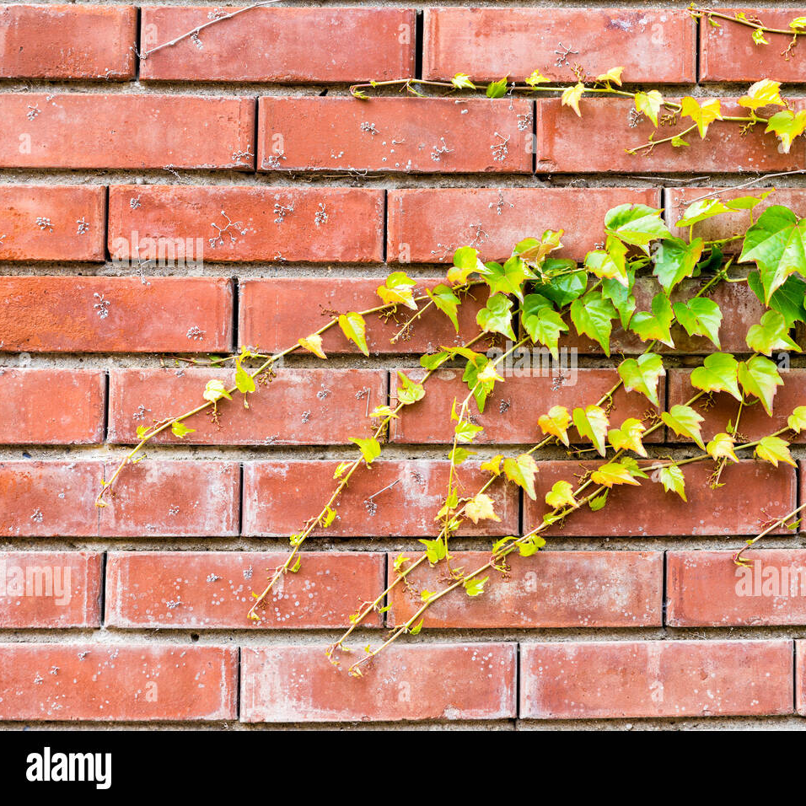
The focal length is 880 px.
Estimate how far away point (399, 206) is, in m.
0.725
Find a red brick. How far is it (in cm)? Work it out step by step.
Location: (235, 587)
Opposite edges: (105, 591), (382, 587)
Span in the image = sqrt((382 - 105)^2 + (591 - 587)^2) = 277 px
True span ≈ 22.6 cm
Distance from the camera = focal length * true span / span in the image = 880 * 22.6 / 277 = 71.8 cm
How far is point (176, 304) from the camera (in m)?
0.724
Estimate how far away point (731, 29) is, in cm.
73.1
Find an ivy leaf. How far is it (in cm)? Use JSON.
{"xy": [783, 247], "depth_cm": 67.8}
